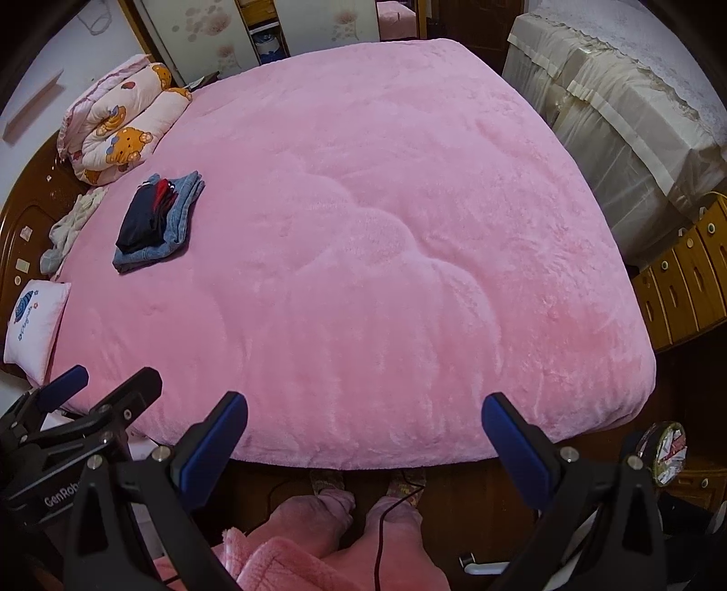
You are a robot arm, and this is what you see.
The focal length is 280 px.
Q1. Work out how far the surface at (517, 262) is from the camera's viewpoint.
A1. 40.3 cm

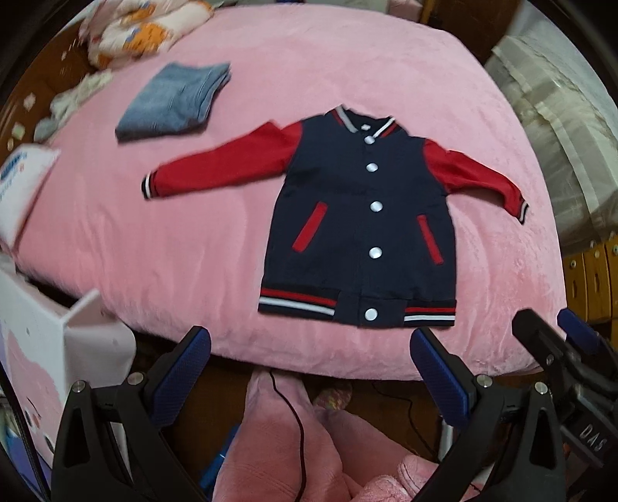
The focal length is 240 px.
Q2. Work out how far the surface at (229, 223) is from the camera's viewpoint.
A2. 35.9 cm

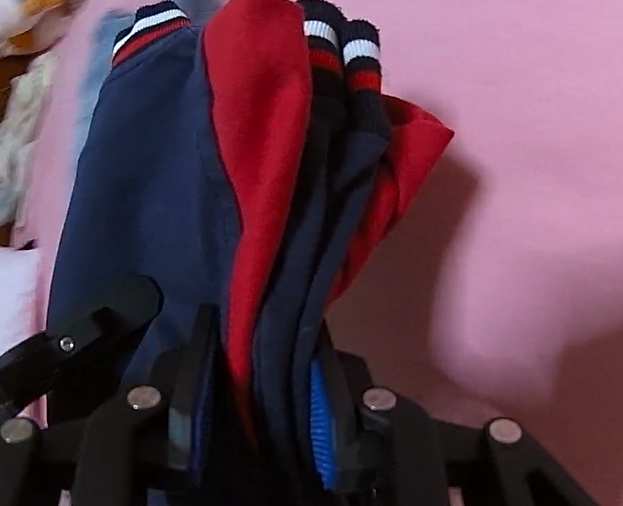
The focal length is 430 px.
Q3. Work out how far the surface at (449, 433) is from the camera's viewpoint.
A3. 7.7 cm

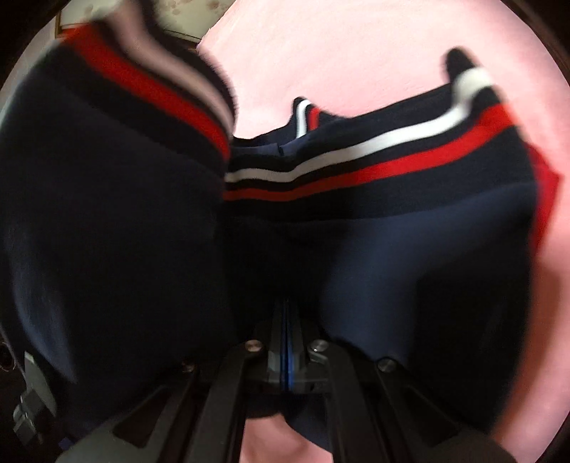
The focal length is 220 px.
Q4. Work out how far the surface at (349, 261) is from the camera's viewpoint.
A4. 9.7 cm

